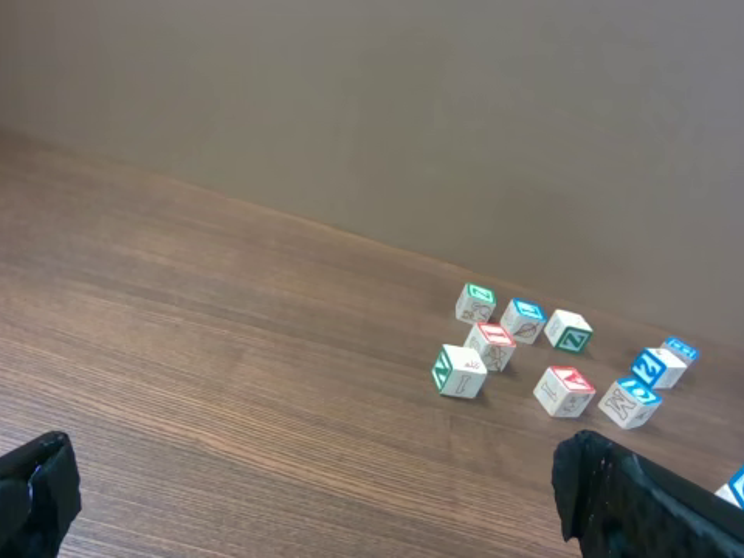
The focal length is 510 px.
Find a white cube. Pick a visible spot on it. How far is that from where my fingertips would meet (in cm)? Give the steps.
Where the fingertips would meet: pixel (321, 458), depth ~ 9.5 cm
White cube: pixel (563, 392), depth ~ 40.8 cm
Forward = object depth - fingertip depth = 40.8 - 9.5 = 31.3 cm
Right of the fingertips ~ 19.4 cm
Down from the fingertips ~ 5.8 cm
Total distance = sqrt(forward**2 + right**2 + down**2) = sqrt(31.3**2 + 19.4**2 + 5.8**2) = 37.3 cm
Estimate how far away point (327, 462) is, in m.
0.311
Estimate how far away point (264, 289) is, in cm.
46.5
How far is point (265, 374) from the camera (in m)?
0.365
